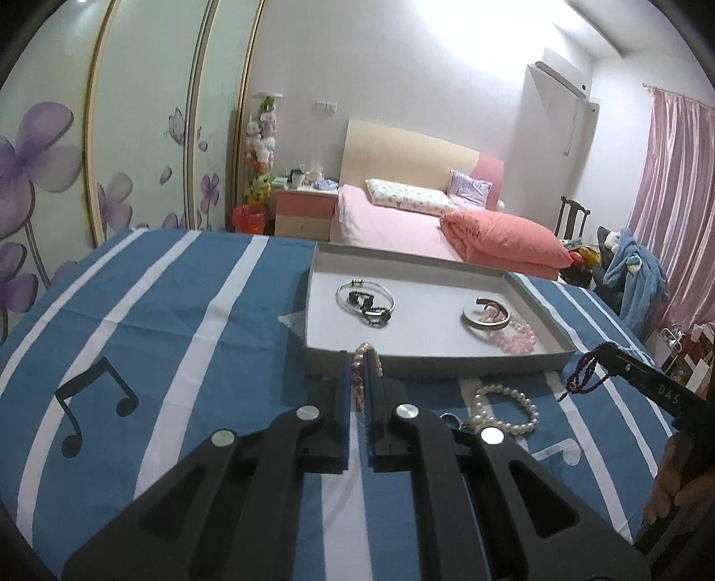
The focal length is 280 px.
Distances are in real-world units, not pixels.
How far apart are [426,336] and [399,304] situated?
6.2cm

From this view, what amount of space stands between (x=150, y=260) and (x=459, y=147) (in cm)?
235.8

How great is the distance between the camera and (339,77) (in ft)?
5.44

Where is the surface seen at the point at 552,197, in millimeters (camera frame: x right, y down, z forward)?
(2153, -1036, 2326)

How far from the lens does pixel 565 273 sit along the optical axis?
74.26 inches

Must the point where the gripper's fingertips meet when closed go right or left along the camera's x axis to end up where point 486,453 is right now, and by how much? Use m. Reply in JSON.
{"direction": "right", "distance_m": 0.034}

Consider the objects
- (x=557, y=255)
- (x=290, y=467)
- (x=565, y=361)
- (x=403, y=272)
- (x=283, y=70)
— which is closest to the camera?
(x=290, y=467)

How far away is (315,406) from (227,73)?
204.5cm

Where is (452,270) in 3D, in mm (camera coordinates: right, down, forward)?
(149, -33, 408)

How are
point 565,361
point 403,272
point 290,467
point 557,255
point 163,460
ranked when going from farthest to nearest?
1. point 557,255
2. point 403,272
3. point 565,361
4. point 163,460
5. point 290,467

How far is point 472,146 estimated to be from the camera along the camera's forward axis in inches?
80.04

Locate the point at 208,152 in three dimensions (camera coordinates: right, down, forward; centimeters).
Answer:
(-91.8, -86.2, 136.8)

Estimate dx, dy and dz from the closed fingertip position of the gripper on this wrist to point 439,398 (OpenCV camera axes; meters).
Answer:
(0.073, 0.060, 0.092)

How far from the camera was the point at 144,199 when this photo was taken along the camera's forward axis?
33.47 inches

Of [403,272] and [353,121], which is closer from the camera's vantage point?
[403,272]

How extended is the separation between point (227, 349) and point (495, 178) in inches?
102.04

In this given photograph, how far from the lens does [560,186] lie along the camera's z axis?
7.406ft

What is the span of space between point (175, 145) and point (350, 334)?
1.37 m

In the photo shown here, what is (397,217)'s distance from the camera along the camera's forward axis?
163.9 centimetres

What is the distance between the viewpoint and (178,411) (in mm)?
162

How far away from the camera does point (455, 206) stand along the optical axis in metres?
1.87

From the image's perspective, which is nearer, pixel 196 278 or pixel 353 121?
pixel 196 278

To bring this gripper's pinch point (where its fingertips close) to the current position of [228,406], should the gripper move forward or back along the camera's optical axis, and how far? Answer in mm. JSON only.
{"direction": "forward", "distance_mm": 49}

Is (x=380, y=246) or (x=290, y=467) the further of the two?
(x=380, y=246)

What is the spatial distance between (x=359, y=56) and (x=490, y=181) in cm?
157.4

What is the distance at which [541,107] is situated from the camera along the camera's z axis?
178.8 centimetres

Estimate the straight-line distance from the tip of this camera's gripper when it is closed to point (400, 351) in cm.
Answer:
14.5
